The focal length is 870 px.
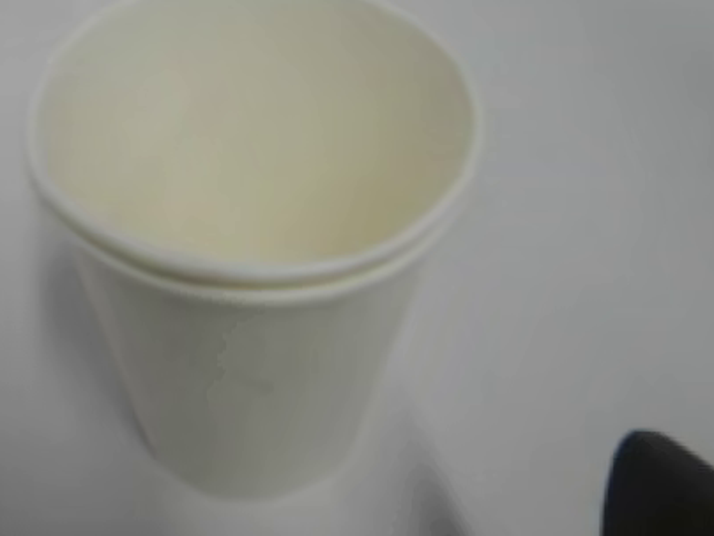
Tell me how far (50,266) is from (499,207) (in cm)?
11.8

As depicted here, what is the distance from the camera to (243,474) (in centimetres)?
16.7

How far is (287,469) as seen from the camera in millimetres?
169

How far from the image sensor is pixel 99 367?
19.1 cm

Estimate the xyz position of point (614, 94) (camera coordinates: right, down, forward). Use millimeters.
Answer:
(79, -54, 278)

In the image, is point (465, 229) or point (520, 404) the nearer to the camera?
point (520, 404)

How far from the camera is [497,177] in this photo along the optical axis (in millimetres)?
247

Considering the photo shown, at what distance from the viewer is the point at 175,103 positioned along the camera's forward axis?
0.163 meters

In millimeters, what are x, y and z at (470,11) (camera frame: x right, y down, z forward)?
(39, -89, 303)

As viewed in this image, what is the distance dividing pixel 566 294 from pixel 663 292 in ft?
0.080

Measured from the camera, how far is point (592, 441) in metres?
0.193

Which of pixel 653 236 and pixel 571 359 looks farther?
pixel 653 236

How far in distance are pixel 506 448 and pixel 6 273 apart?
12.3cm

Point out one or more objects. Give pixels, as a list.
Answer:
- paper cup (248,227)

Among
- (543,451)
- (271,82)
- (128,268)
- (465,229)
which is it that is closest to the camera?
(128,268)

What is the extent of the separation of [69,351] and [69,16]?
137mm

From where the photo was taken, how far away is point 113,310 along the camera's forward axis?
0.444ft

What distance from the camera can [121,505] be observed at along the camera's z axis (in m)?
0.171
